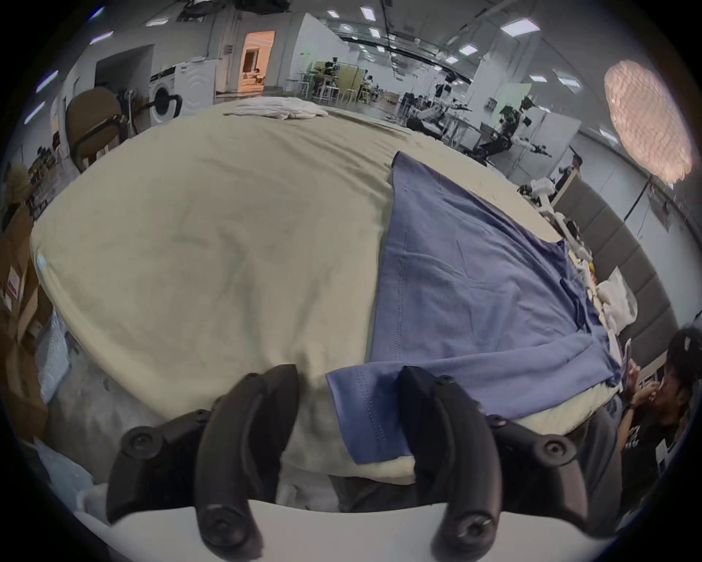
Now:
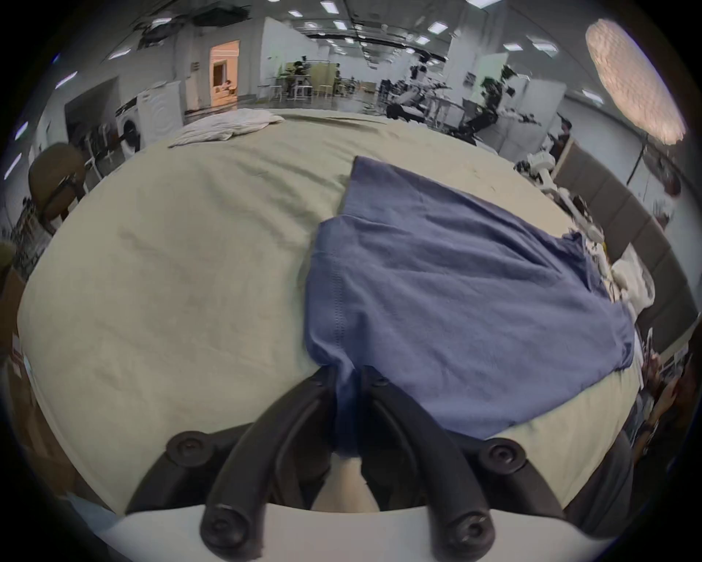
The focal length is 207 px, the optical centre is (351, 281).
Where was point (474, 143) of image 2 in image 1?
[485, 165]
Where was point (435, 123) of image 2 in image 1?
[451, 142]
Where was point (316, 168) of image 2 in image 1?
[367, 154]
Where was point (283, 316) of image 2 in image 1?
[363, 221]
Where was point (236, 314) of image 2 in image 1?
[331, 214]
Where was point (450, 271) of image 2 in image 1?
[459, 227]
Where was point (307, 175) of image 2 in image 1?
[361, 157]
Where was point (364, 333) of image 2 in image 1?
[413, 235]
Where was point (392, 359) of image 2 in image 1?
[429, 252]
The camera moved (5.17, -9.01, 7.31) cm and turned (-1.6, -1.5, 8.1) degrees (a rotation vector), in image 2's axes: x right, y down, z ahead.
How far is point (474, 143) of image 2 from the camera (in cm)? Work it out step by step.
In image 1: (485, 165)
Lens distortion: too large to triangulate
Estimated depth ≈ 181.6 cm
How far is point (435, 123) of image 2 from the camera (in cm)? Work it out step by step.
In image 1: (451, 142)
Lens distortion: too large to triangulate
Estimated depth ≈ 304.7 cm
